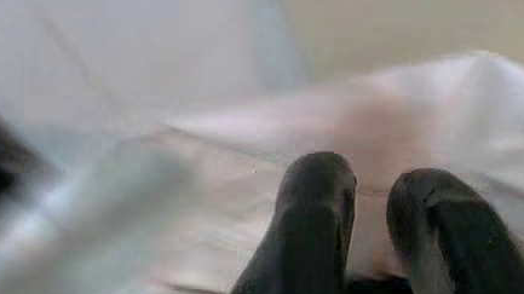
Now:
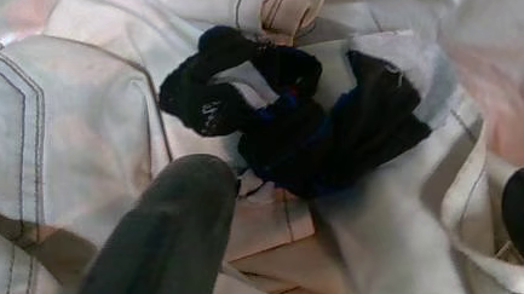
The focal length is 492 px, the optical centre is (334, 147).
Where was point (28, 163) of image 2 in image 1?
out of view
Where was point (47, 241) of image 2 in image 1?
out of view
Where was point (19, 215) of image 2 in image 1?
out of view
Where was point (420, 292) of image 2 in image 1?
out of view
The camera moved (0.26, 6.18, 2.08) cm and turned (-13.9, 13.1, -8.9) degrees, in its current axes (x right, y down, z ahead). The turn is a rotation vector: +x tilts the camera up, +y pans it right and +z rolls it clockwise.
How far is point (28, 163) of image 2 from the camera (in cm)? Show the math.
In image 1: out of view, so can't triangulate
Depth by eye ≈ 21.3 cm
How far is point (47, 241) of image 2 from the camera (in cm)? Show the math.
In image 1: out of view, so can't triangulate
Depth by eye ≈ 20.1 cm
